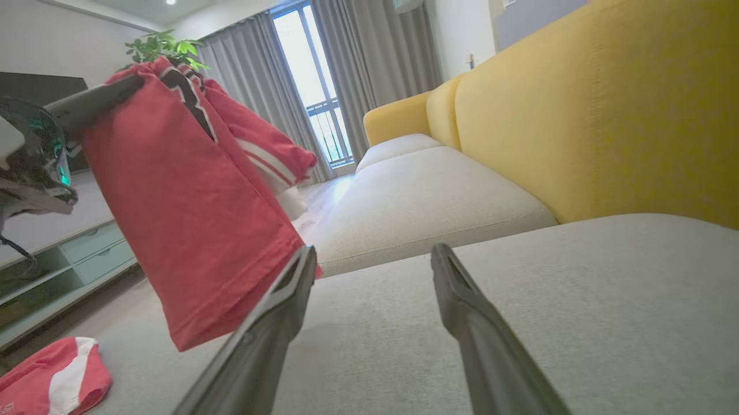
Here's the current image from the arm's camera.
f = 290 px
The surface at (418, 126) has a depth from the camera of 2.60 meters.
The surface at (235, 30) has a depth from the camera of 3.25 meters.
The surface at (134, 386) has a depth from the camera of 0.33 meters.
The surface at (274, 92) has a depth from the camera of 3.47 meters.
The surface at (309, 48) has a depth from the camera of 3.40 meters.
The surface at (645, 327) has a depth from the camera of 0.22 meters.
